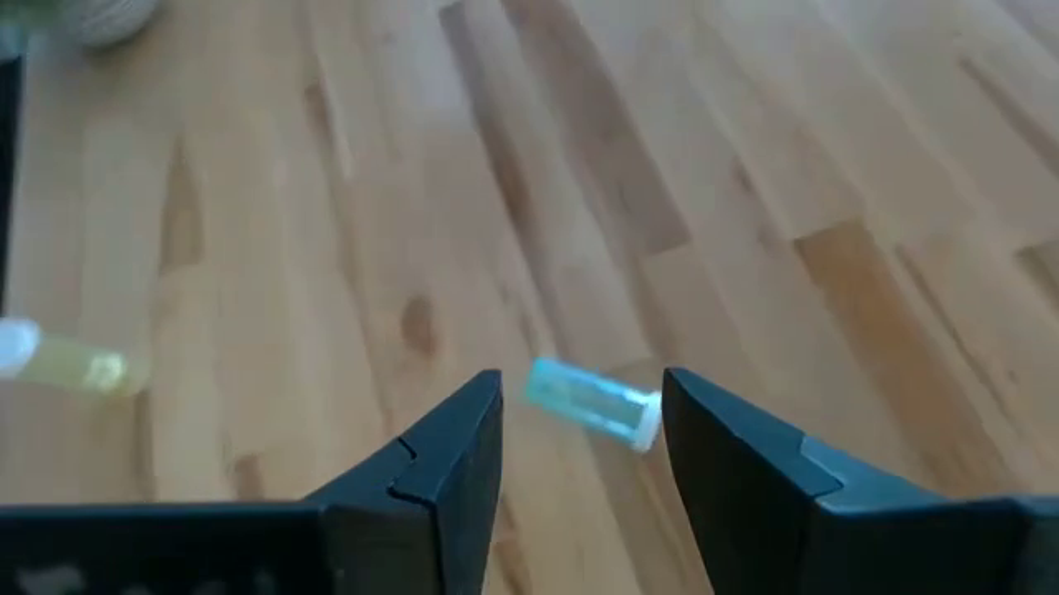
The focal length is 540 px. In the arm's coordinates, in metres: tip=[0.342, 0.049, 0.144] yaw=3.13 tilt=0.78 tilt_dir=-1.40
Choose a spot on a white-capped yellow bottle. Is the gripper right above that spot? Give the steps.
White-capped yellow bottle: at (50, 361)
Where the gripper would land: (622, 466)
Gap right in the picture ~ -0.277 m
Gap up in the picture ~ 0.049 m
Picture right, in the arm's axes = (cos(yaw), sin(yaw)) = (cos(3.13), sin(3.13)) = (-1.000, 0.012)
Picture up, in the arm's axes = (-sin(yaw), cos(yaw)) = (-0.012, -1.000)
Move = gap right * picture right + gap up * picture up = -0.277 * (-1.000, 0.012) + 0.049 * (-0.012, -1.000) = (0.276, -0.052) m
Goal = tip + move = (0.342, 0.049) + (0.276, -0.052) = (0.618, -0.003) m
Length of the move = sqrt(0.276**2 + (-0.052)**2) = 0.281 m
Lined up (within 0.02 m)? 0.281 >= 0.02, so no
